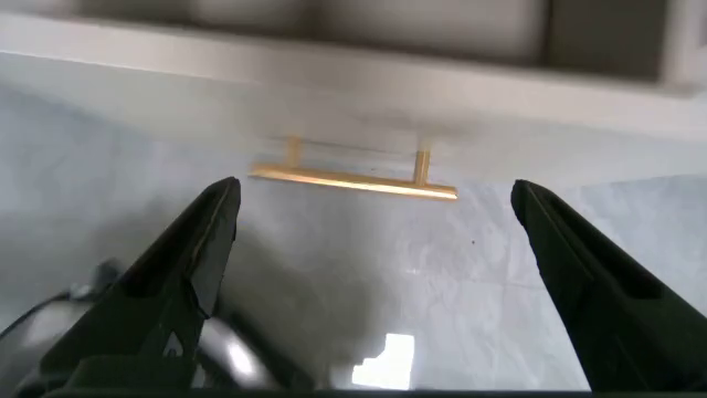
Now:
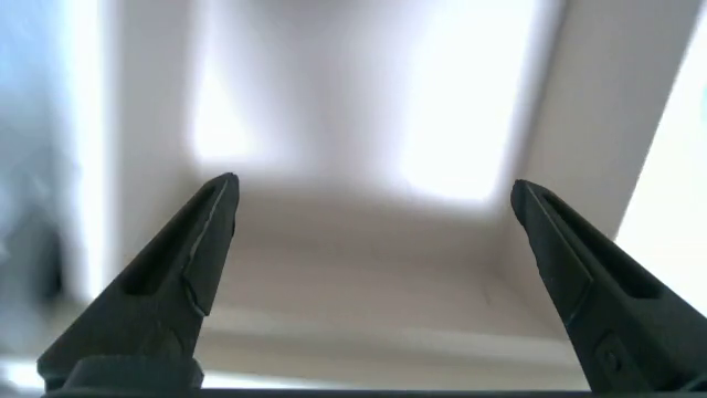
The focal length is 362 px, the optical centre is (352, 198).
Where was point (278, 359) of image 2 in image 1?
out of view
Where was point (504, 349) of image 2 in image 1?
out of view
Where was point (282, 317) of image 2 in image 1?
out of view
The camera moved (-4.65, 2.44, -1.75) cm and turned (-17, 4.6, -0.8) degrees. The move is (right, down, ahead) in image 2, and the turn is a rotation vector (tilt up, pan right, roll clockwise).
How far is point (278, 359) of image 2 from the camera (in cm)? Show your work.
Same point in image 1: out of view, so can't triangulate
Depth by eye ≈ 22.8 cm
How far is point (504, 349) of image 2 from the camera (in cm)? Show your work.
Same point in image 1: out of view, so can't triangulate
Depth by eye ≈ 25.9 cm
